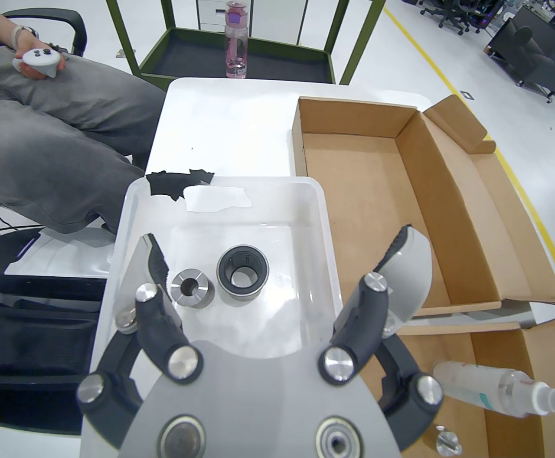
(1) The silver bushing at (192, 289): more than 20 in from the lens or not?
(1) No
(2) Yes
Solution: 1
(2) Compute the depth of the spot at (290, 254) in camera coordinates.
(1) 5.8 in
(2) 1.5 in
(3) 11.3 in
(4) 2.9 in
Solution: 3
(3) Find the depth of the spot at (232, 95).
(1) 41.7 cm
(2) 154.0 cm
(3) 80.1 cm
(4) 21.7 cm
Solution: 1
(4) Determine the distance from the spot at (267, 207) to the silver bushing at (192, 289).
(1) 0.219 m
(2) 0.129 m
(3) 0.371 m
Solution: 2
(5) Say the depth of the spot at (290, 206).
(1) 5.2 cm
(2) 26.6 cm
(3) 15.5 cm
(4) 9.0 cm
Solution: 2
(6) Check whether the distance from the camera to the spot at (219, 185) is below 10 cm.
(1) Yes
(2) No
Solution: 2
